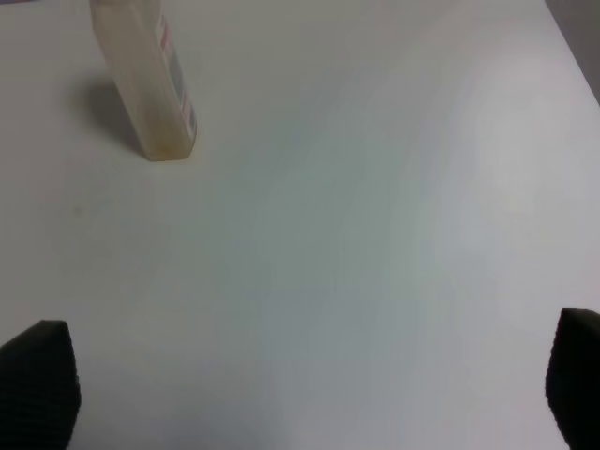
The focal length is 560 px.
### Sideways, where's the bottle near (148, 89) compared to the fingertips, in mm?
120 millimeters to the left

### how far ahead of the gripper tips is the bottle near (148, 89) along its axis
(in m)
0.355 meters

